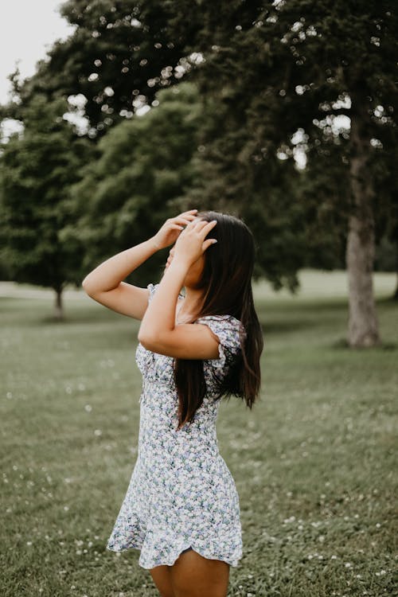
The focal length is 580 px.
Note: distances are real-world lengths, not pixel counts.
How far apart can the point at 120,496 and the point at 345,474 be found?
225 centimetres

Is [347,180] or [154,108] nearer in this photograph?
[347,180]

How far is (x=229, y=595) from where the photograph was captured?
396 cm

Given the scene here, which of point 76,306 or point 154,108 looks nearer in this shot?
point 154,108

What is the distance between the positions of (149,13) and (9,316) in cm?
2296

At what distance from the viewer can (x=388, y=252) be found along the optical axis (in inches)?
2130

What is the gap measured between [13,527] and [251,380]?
3352 millimetres

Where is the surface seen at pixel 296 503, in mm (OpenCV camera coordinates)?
(895, 1882, 5359)

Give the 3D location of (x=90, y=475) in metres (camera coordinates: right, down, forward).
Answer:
(-1.14, 1.85, 6.11)

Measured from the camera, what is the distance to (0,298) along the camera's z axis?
46.0 metres

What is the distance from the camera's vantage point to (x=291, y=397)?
9.35 m

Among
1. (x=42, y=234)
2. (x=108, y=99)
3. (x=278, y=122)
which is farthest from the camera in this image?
(x=42, y=234)

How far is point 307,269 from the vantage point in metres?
71.2

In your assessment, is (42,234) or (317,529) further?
(42,234)

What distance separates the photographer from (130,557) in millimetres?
4547

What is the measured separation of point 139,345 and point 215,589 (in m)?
1.07

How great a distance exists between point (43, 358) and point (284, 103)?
825 centimetres

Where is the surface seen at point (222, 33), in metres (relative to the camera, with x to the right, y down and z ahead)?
(0.38, -4.28, 9.41)

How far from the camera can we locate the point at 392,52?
7.07m

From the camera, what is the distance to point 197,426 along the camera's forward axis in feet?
8.22

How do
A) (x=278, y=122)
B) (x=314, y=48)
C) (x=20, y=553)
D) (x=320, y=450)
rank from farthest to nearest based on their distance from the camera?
1. (x=278, y=122)
2. (x=314, y=48)
3. (x=320, y=450)
4. (x=20, y=553)

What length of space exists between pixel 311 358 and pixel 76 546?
29.2 feet

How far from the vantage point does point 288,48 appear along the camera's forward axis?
30.1 ft
